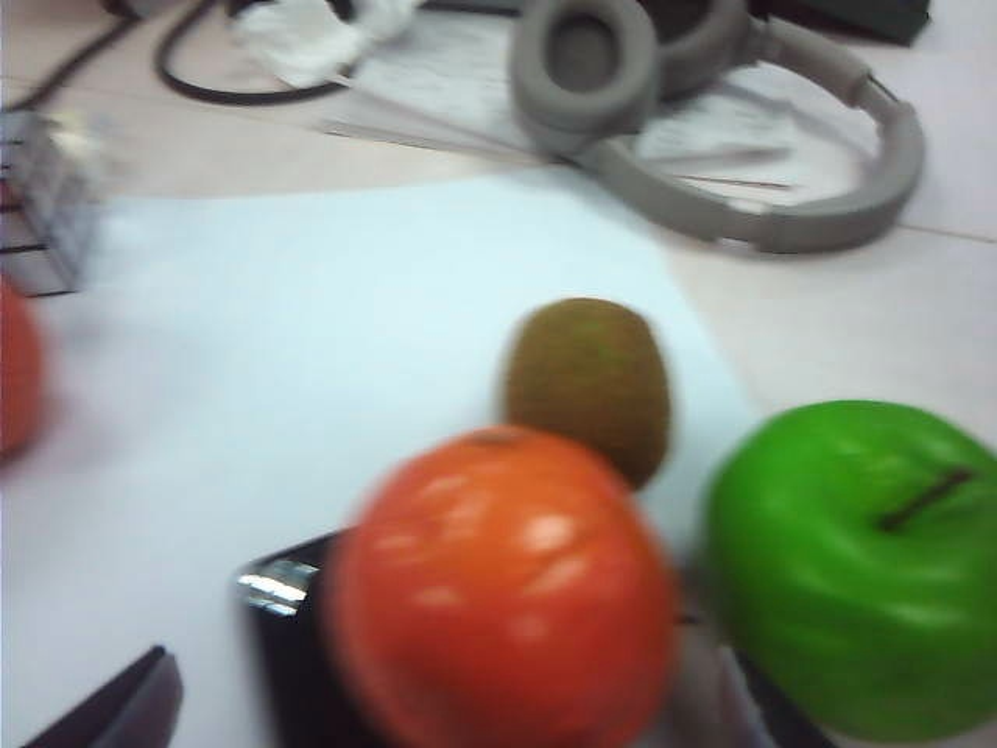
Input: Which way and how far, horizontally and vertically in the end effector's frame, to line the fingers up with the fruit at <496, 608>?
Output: Right 0.6 cm, down 2.1 cm
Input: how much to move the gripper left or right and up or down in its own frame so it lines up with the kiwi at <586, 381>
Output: Right 3.0 cm, down 2.3 cm
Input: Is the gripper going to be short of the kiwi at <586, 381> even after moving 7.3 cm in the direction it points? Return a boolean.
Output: True
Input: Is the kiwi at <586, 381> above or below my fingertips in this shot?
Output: Above
